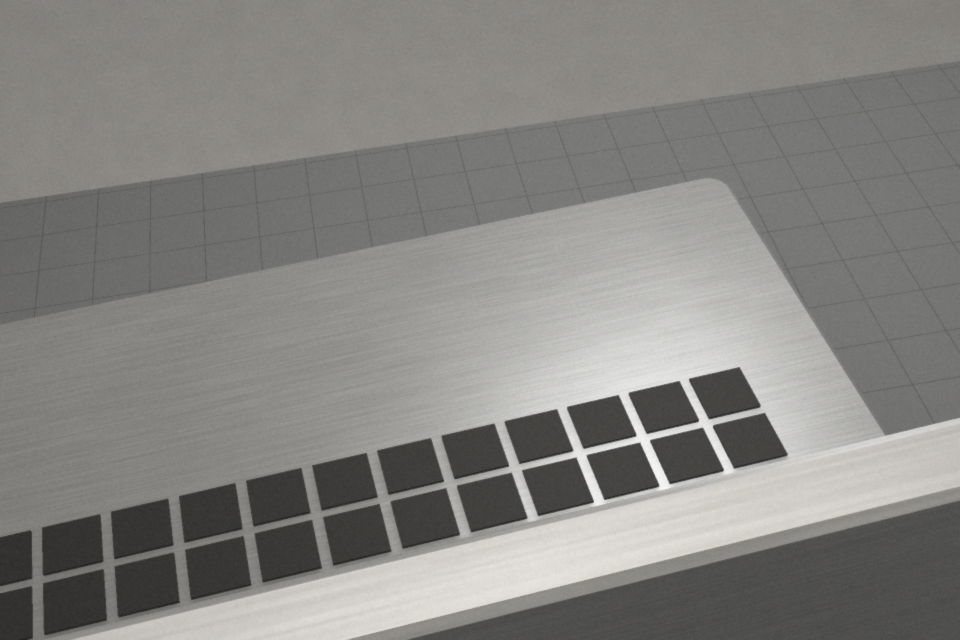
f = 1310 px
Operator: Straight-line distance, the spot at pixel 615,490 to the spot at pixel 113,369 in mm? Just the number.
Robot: 161
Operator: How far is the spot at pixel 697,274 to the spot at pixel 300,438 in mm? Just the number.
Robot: 138
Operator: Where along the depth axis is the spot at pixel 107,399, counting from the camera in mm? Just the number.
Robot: 397
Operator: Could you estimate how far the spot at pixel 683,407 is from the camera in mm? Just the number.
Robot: 382
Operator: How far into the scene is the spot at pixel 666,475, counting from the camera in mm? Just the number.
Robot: 365
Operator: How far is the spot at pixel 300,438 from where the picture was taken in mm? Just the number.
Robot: 382
